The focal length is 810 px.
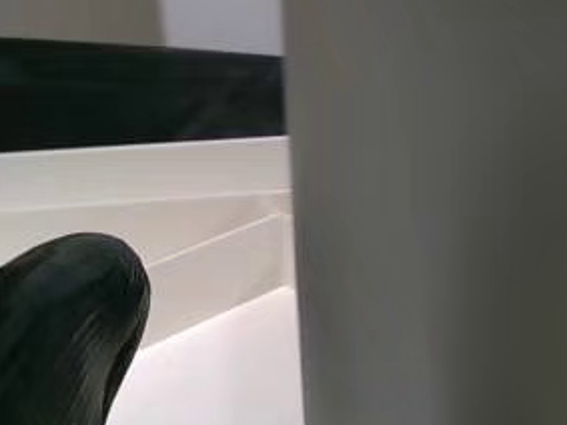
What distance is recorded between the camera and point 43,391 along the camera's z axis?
0.233ft

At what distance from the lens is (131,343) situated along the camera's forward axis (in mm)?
93

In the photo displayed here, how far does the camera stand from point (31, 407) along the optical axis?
2.72 inches

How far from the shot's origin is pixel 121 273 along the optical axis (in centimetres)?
9.0

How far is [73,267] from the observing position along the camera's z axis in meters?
0.09
